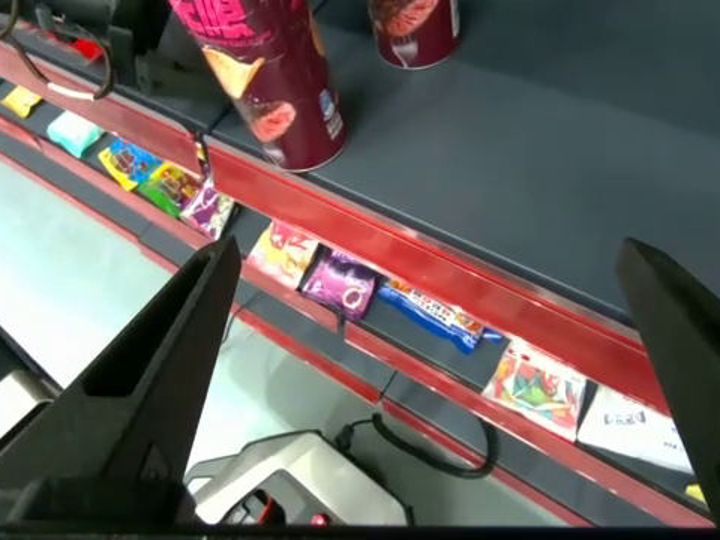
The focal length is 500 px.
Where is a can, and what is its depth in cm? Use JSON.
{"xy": [255, 35], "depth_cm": 24.1}
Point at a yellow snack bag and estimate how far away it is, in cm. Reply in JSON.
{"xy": [18, 104], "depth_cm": 109.7}
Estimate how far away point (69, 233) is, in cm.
157.1
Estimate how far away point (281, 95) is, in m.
0.278
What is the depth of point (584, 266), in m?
0.278
